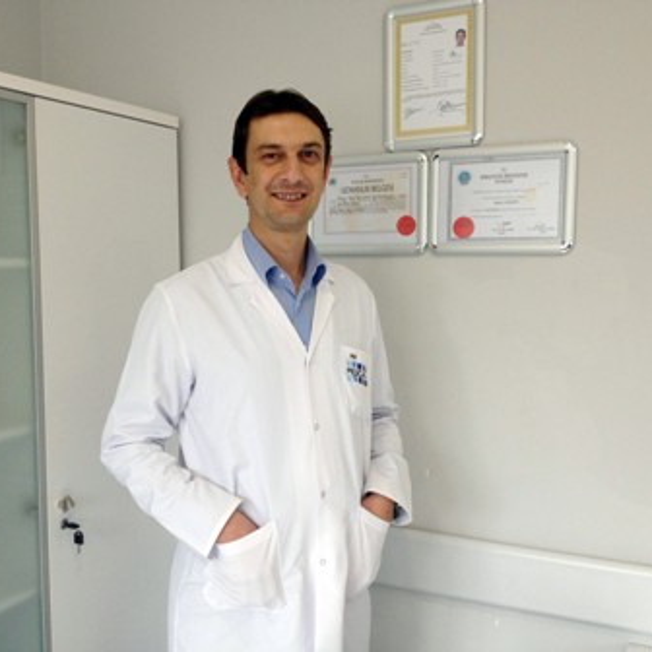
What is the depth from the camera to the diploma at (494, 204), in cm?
198.8
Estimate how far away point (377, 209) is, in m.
2.134
